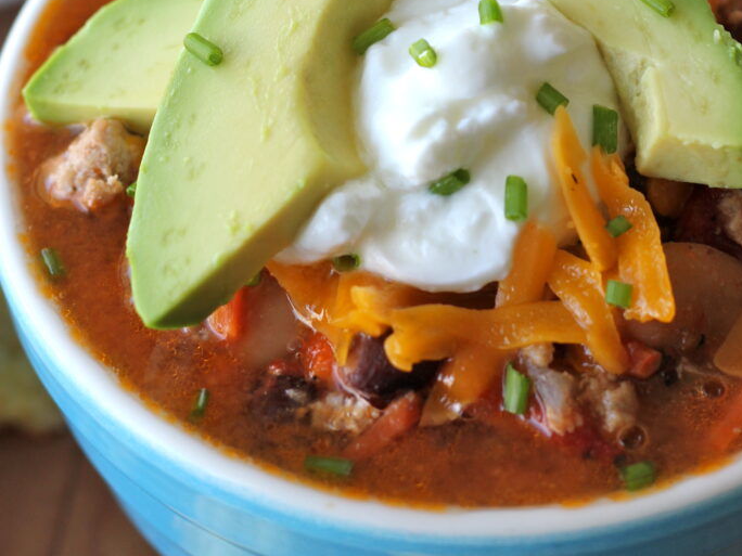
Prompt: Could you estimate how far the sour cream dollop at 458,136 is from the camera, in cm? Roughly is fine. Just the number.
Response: 25

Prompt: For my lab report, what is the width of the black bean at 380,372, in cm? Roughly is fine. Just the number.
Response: 1

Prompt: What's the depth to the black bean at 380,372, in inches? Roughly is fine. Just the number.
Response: 10

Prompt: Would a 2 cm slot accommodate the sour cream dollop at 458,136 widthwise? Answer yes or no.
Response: no

